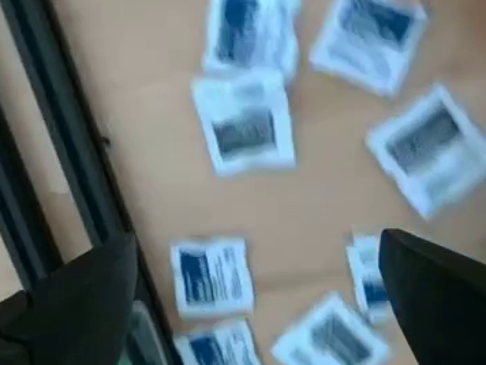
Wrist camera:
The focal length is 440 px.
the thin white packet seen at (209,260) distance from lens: 263 mm
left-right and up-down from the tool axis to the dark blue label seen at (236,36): 1 mm to the right; 41 mm up
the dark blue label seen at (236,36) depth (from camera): 230 mm
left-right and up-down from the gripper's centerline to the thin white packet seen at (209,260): 14 mm to the left; 86 mm down
